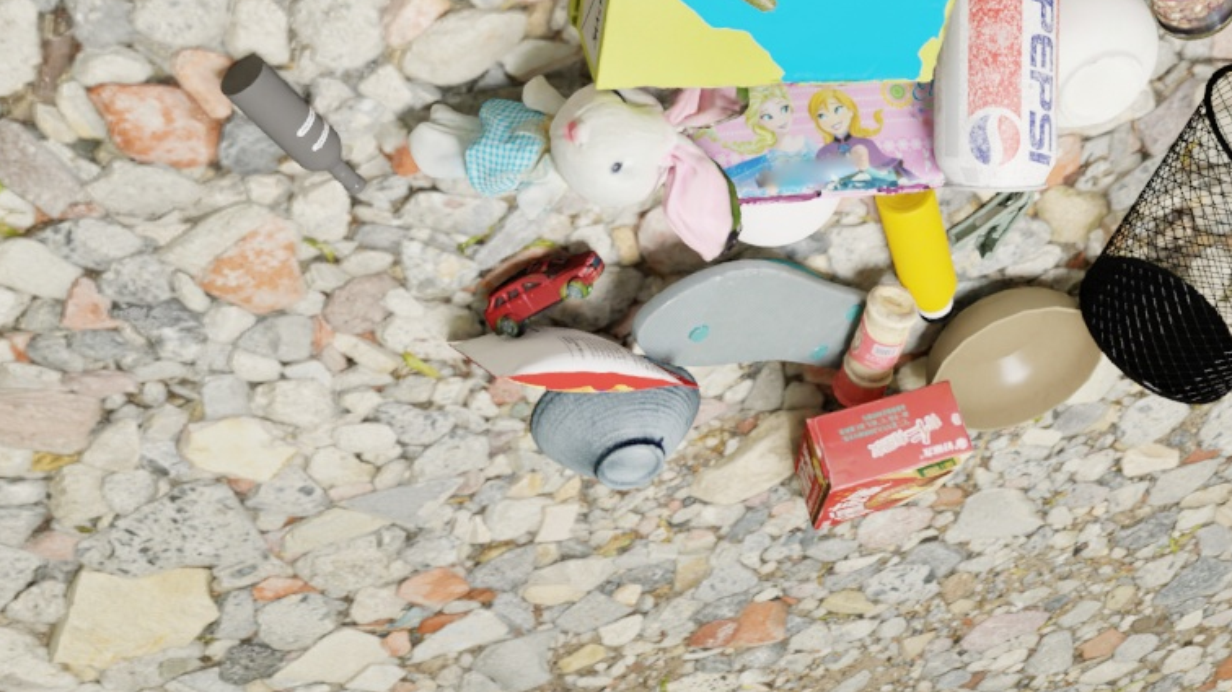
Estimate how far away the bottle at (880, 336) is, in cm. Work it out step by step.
Opposite edges: (903, 287), (846, 406)
Actual span ≈ 10.2 cm
Span in the image = √((903 - 846)² + (406 - 287)²) = 132 px
Focal length ≈ 1500 px
Depth = focal length × actual span / span in the image = 1500 × 10.2 / 132 = 115.9 cm
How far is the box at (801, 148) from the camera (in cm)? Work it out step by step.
Opposite edges: (688, 134), (932, 113)
Actual span ≈ 16.2 cm
Span in the image = √((932 - 688)² + (134 - 113)²) = 245 px
Depth = focal length × actual span / span in the image = 1500 × 16.2 / 245 = 99.2 cm
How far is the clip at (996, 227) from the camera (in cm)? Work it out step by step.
Opposite edges: (955, 249), (1036, 192)
Actual span ≈ 7.5 cm
Span in the image = √((1036 - 955)² + (249 - 192)²) = 99 px
Depth = focal length × actual span / span in the image = 1500 × 7.5 / 99 = 113.6 cm
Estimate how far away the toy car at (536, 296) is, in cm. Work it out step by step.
Opposite edges: (482, 321), (599, 255)
Actual span ≈ 9.3 cm
Span in the image = √((599 - 482)² + (321 - 255)²) = 134 px
Depth = focal length × actual span / span in the image = 1500 × 9.3 / 134 = 104.1 cm
